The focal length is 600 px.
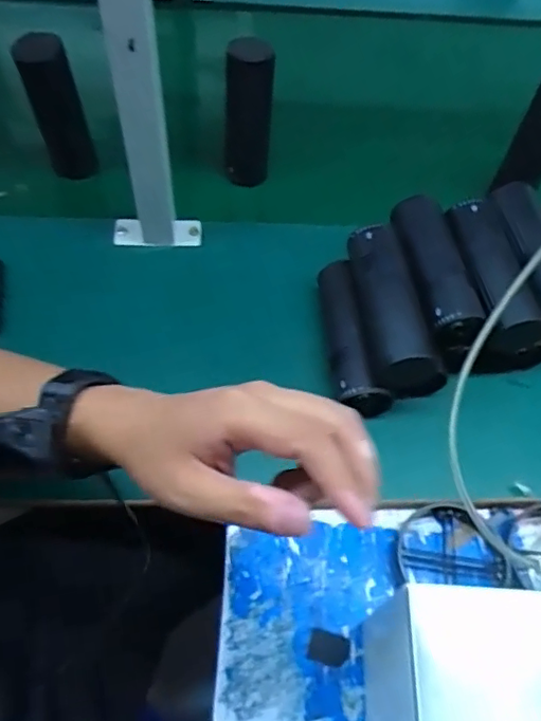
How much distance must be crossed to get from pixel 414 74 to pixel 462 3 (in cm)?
17.3

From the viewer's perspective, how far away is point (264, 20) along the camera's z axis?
3.279 ft

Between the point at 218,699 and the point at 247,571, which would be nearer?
the point at 218,699

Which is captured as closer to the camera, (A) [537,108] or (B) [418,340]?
(B) [418,340]

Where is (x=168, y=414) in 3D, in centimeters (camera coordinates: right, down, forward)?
(-5.5, 3.0, 32.5)

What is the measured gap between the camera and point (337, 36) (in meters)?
1.05

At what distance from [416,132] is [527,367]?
1.397ft

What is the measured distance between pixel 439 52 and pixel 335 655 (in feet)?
3.42

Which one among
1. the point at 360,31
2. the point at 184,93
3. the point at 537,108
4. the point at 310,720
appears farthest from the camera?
the point at 360,31

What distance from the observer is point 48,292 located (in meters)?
0.64

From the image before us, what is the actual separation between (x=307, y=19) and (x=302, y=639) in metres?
0.95

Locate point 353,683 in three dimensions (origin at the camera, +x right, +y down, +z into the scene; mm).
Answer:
(68, 264, 489)

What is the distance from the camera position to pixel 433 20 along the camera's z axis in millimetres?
1048

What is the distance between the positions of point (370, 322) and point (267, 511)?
0.32 meters

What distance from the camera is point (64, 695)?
0.48m

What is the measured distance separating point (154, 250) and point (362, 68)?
2.252ft

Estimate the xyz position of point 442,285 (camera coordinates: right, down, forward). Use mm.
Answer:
(162, -70, 559)

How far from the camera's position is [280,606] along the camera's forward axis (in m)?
0.52

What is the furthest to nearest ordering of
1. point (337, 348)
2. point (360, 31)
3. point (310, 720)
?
point (360, 31) > point (337, 348) > point (310, 720)

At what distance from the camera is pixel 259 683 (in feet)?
1.59

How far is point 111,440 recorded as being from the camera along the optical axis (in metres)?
0.34

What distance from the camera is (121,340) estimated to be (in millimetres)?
630

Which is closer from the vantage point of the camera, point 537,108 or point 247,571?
point 247,571
